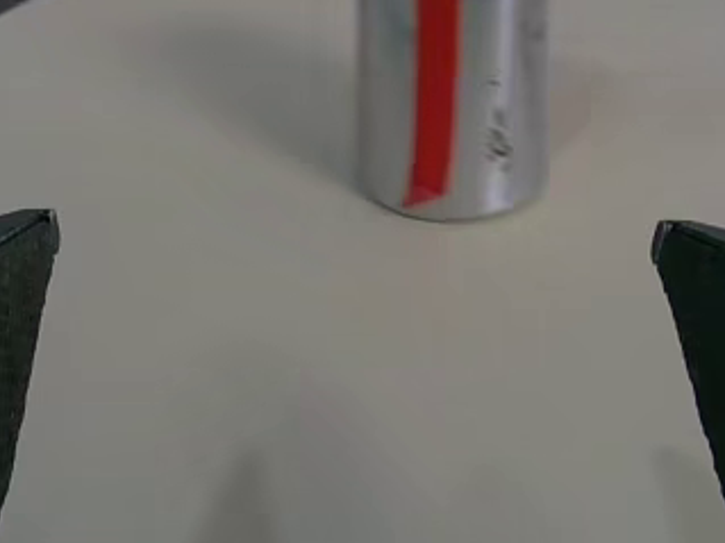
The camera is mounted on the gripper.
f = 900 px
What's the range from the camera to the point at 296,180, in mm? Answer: 228 mm
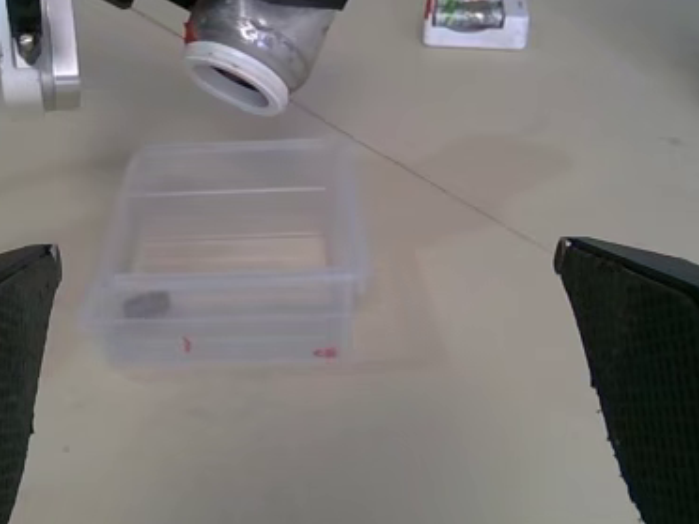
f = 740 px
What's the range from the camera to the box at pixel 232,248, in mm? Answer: 332 mm
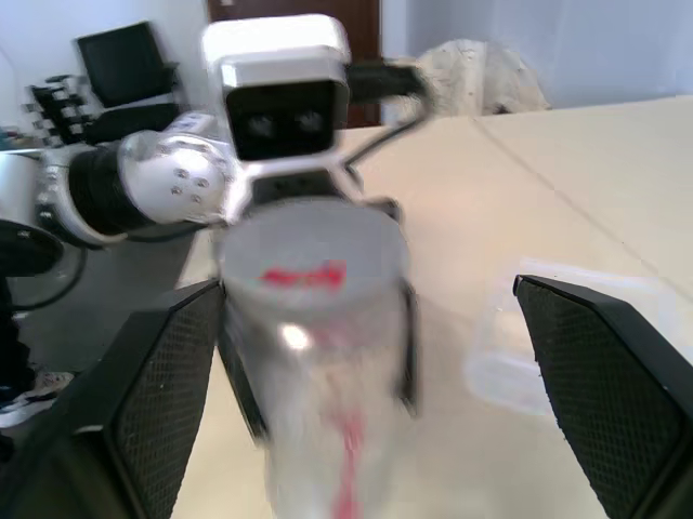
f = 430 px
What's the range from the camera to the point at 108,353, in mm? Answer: 65 mm
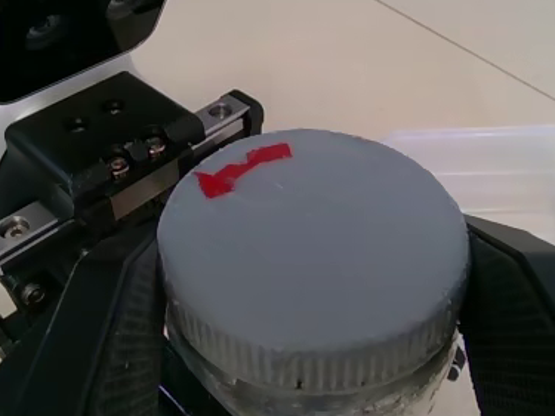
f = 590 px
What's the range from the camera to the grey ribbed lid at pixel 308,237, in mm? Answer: 86 mm
